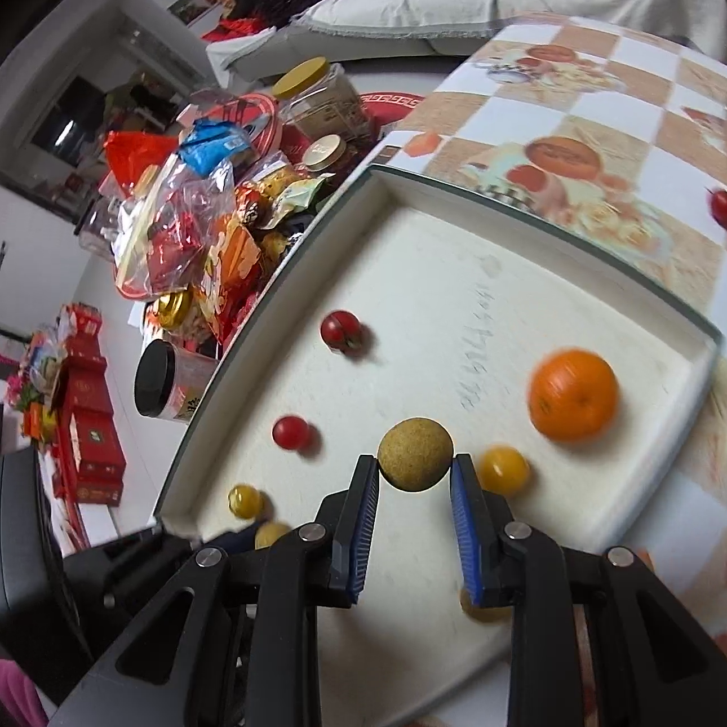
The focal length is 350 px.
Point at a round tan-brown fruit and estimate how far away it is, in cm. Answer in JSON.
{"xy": [416, 454], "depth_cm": 11.3}
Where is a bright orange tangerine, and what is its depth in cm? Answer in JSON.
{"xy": [573, 392], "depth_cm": 11.7}
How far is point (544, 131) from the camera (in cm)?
18.3
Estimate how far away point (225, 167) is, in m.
0.43
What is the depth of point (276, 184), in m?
0.45
